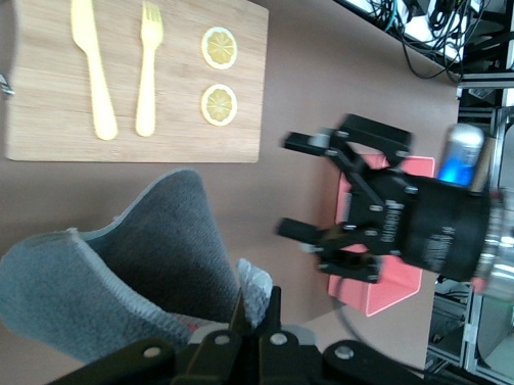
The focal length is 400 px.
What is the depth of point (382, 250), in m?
0.329
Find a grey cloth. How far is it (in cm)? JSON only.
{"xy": [87, 293], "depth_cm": 15.1}
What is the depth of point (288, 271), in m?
0.736
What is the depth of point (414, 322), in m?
1.208
